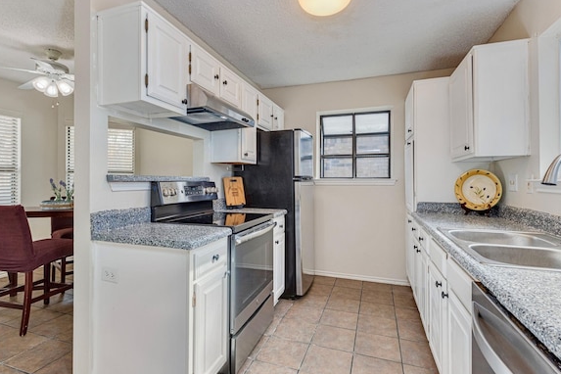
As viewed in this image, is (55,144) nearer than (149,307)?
No

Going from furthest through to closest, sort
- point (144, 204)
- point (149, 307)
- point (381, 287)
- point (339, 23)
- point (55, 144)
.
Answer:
1. point (55, 144)
2. point (381, 287)
3. point (339, 23)
4. point (144, 204)
5. point (149, 307)

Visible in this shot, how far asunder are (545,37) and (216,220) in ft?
8.14

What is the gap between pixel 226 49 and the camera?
9.21 feet

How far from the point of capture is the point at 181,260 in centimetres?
139

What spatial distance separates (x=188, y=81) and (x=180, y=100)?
0.61 feet

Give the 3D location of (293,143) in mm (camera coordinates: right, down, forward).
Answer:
(130, -461, 2965)

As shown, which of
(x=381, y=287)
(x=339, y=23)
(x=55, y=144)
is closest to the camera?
(x=339, y=23)

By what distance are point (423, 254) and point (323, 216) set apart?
1710 mm

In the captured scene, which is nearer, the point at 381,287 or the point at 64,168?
the point at 381,287

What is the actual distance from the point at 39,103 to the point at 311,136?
388 centimetres

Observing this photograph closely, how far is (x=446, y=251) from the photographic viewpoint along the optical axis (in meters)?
1.43

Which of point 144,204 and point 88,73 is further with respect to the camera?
point 144,204

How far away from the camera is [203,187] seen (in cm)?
247

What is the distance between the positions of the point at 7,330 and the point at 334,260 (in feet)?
10.9

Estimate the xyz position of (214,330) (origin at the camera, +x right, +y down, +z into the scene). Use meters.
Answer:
(-0.38, 0.82, 1.60)

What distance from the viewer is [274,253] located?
2.63m

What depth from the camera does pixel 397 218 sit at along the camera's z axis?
3.53m

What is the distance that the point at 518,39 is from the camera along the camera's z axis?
2.14 m

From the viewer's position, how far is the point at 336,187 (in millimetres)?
3731

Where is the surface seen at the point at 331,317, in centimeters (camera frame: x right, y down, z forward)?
(46, 120, 261)

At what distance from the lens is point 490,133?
204 cm

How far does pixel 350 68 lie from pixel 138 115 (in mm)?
2458
